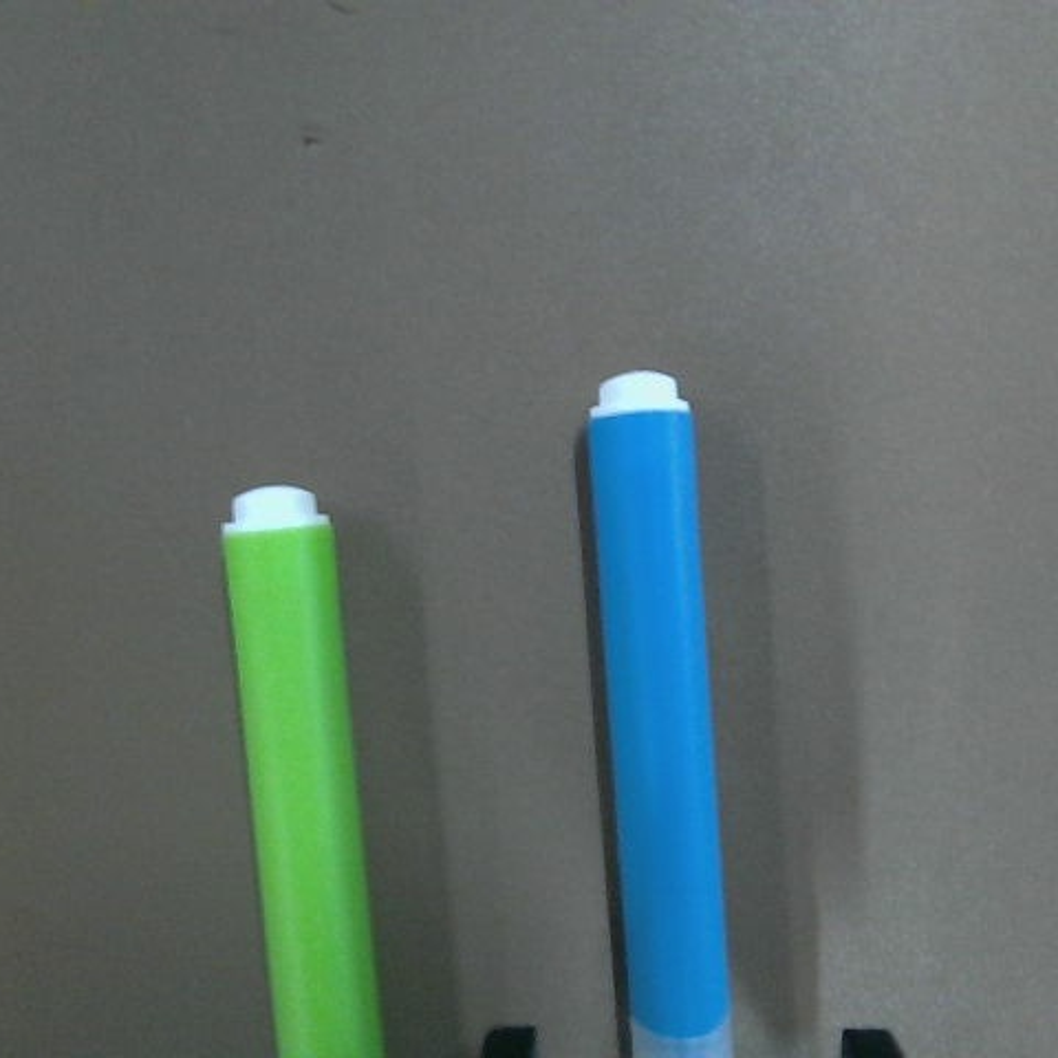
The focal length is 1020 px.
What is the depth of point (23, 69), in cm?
15.9
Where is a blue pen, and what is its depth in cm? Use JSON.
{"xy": [653, 704], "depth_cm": 15.1}
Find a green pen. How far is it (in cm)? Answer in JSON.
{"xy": [303, 774], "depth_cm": 15.2}
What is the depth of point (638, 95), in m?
0.165
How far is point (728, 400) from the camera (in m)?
0.166
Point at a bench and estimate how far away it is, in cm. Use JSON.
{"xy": [995, 329], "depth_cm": 16.8}
